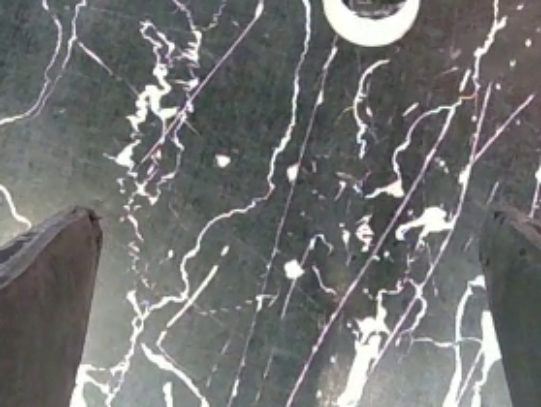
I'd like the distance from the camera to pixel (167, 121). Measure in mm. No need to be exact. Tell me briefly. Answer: The depth of pixel (167, 121) is 291 mm.
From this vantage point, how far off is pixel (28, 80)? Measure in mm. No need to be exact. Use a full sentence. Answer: Relative to the camera, pixel (28, 80) sits at a depth of 293 mm.
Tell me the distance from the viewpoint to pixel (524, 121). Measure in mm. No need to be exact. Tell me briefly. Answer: The z-distance from the camera to pixel (524, 121) is 290 mm.
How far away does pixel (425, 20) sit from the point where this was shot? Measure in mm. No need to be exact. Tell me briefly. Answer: Along the camera's viewing axis, pixel (425, 20) is 292 mm out.
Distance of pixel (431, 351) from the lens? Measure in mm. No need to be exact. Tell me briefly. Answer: The distance from the camera to pixel (431, 351) is 286 mm.
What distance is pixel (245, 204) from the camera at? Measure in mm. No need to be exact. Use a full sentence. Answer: From the viewpoint of this photo, pixel (245, 204) is 290 mm away.
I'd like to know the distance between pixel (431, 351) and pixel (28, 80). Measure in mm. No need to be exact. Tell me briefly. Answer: The 3D distance between pixel (431, 351) and pixel (28, 80) comes to 184 mm.
